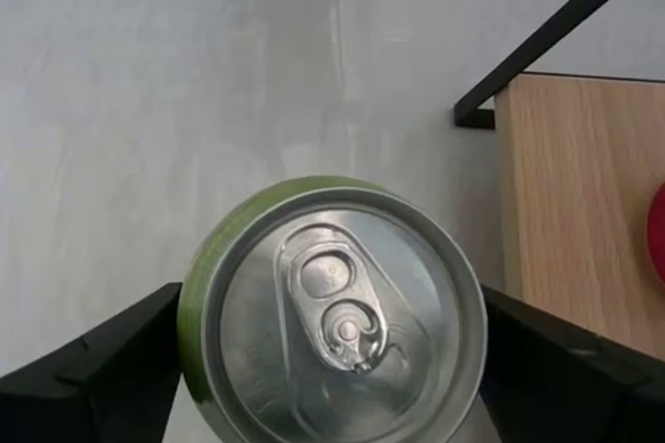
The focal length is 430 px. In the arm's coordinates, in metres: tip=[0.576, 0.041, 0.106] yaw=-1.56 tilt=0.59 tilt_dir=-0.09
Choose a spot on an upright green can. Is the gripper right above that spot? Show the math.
Upright green can: at (333, 323)
Where the gripper would land: (327, 314)
Gap right in the picture ≈ -0.002 m
Gap up in the picture ≈ -0.004 m
Picture right, in the arm's axes = (cos(yaw), sin(yaw)) = (cos(-1.56), sin(-1.56)) = (0.011, -1.000)
Picture up, in the arm's axes = (-sin(yaw), cos(yaw)) = (1.000, 0.011)
Move = gap right × picture right + gap up × picture up = -0.002 × (0.011, -1.000) + (-0.004) × (1.000, 0.011) = (-0.004, 0.002) m
Target = tip + move = (0.576, 0.041) + (-0.004, 0.002) = (0.572, 0.043) m
Length of the move = √((-0.004)² + 0.002²) = 0.004 m
Lined up (within 0.02 m)? 0.004 < 0.02, so yes
